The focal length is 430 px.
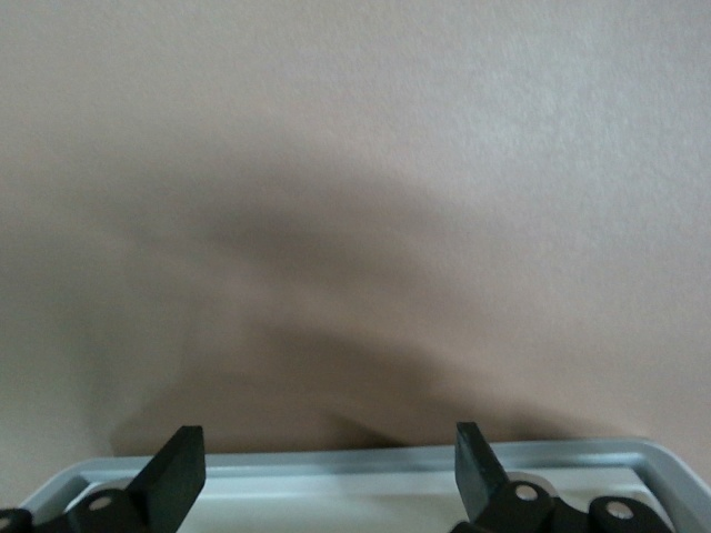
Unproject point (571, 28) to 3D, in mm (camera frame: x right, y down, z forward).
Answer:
(75, -85, 150)

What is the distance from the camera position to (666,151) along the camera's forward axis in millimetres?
156

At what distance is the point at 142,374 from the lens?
21.1cm

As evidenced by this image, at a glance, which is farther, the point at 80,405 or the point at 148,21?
the point at 80,405

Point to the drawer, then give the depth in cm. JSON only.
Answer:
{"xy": [366, 473], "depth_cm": 19.0}

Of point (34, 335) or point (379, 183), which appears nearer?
point (379, 183)

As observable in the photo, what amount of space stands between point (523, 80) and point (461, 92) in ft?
0.073

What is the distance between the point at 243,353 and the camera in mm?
201

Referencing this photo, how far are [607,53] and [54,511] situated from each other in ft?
0.969

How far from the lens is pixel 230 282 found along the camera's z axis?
0.192 m

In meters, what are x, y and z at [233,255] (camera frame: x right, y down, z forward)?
(-0.055, -0.007, 0.188)

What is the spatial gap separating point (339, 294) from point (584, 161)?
11.0cm

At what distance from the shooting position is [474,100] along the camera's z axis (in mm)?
160

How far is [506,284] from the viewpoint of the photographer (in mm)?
177

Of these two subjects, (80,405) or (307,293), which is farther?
(80,405)

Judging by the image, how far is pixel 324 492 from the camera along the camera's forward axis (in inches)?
7.37

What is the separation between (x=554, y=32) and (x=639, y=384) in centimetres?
14.4

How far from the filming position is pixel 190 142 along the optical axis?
0.177 m
